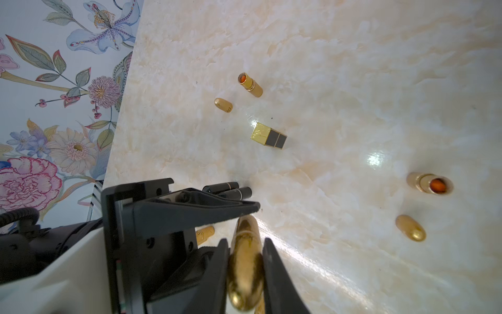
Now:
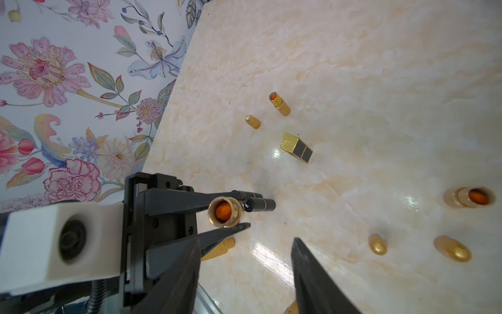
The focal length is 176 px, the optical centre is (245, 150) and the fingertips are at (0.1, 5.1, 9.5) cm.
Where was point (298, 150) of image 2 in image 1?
[271, 140]
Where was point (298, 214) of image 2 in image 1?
[274, 200]
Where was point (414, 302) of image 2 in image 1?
[375, 272]
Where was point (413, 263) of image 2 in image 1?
[376, 239]
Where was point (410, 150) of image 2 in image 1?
[380, 133]
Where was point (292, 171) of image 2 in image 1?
[267, 157]
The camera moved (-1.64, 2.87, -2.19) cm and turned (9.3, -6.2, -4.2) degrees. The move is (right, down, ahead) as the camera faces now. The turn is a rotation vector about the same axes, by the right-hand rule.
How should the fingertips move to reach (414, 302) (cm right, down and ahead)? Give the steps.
In image 1: (375, 272)
Lens distortion: small
Without the rotation = (375, 272) rotated by (-9.3, 6.2, 4.2) degrees = (419, 350)
Parallax in y = 350 - 302 = 48 px
Pixels from centre = 350 - 150 = 200 px
Depth = (focal length * move down - pixels from centre * move ahead) / parallax = (176 * 2.87 - 200 * (-2.19)) / 48 = (505.12 - (-438)) / 48 = 943.12 / 48 = 19.6 cm
Right of the camera ~ 18.9 cm
Down from the camera ~ 15.8 cm
From the fingertips = (right, down, depth) - fingertips = (18.9, 15.8, 19.6) - (0.1, 5.1, 9.5) = (18.8, 10.7, 10.1) cm
Between the fingers? no
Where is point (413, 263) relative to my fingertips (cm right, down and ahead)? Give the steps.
In image 1: (376, 239)
Lens distortion: small
Without the rotation = (376, 239) rotated by (-9.3, 6.2, 4.2) degrees = (417, 303)
Parallax in y = 303 - 263 = 40 px
Pixels from centre = 303 - 150 = 153 px
Depth = (focal length * move down - pixels from centre * move ahead) / parallax = (176 * 2.87 - 153 * (-2.19)) / 40 = (505.12 - (-335.07)) / 40 = 840.19 / 40 = 21.0 cm
Right of the camera ~ 20.2 cm
Down from the camera ~ 12.6 cm
From the fingertips = (right, down, depth) - fingertips = (20.2, 12.6, 21.0) - (0.1, 5.1, 9.5) = (20.1, 7.5, 11.5) cm
Between the fingers? no
